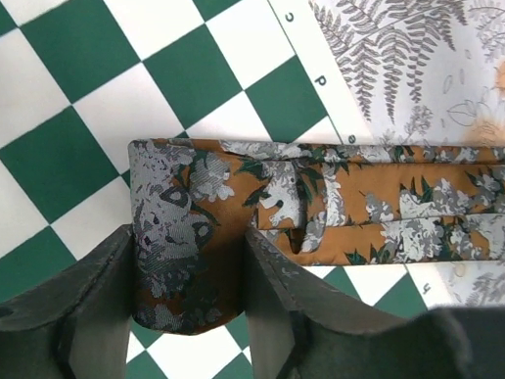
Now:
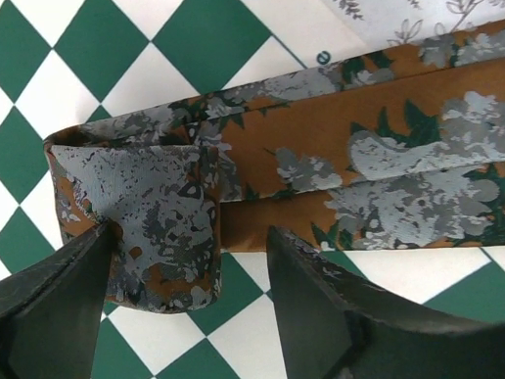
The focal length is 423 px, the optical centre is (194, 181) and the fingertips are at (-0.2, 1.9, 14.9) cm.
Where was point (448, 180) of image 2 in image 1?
[428, 224]
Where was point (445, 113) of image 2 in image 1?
[435, 186]
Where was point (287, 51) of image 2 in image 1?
[333, 128]
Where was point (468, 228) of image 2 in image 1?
[434, 251]
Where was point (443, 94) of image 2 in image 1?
[434, 176]
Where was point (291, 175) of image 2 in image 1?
[372, 211]
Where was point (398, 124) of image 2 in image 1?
[418, 189]
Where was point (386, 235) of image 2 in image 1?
[404, 254]
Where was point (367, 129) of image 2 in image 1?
[406, 189]
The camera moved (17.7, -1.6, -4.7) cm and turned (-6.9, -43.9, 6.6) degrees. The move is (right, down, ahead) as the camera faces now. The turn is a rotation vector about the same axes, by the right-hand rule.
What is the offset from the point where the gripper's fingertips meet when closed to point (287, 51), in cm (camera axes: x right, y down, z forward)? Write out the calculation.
Same point in image 1: (333, 128)
Lens distortion: small
Without the rotation = (333, 128) rotated by (6.9, 43.9, -6.6) degrees = (992, -79)
Parallax in x = 992 − 287 = 705 px
Pixels from centre = 992 − 194 = 798 px
Depth = (focal length × move right − pixels from centre × move ahead) / parallax = (423 × 17.7 − 798 × (-4.7)) / 705 = (7487.1 − (-3750.6)) / 705 = 11237.7 / 705 = 15.9 cm
Right of the camera = (x − centre x) × depth / focal length = (287 − 194) × 15.9 / 423 = 3.5 cm
Down from the camera = (y − centre y) × depth / focal length = (51 − 181) × 15.9 / 423 = -4.9 cm
Offset = (right, down, depth) − fingertips = (3.5, -4.9, 15.9) − (-0.2, 1.9, 14.9) = (3.7, -6.8, 1.0) cm
Between the fingers? no
